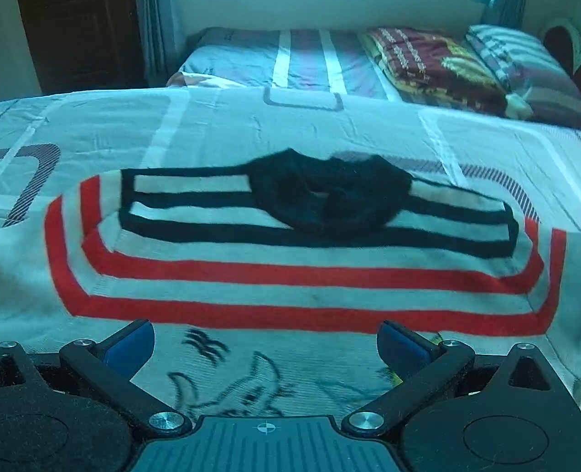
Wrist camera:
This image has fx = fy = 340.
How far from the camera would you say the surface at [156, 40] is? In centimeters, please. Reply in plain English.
The depth of the surface at [156, 40] is 145 cm.
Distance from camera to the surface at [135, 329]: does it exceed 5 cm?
yes
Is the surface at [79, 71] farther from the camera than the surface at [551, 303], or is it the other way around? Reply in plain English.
Of the two, the surface at [79, 71] and the surface at [551, 303], the farther is the surface at [79, 71].
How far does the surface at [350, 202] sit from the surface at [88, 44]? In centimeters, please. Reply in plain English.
The actual distance between the surface at [88, 44] and the surface at [350, 202] is close to 204 cm.
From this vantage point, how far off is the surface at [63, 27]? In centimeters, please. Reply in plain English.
The range from the camera to the surface at [63, 27] is 140 cm.
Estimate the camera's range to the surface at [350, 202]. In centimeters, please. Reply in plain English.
The surface at [350, 202] appears at a camera distance of 30 cm.
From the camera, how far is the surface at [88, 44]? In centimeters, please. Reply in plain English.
The distance from the camera to the surface at [88, 44] is 151 cm.
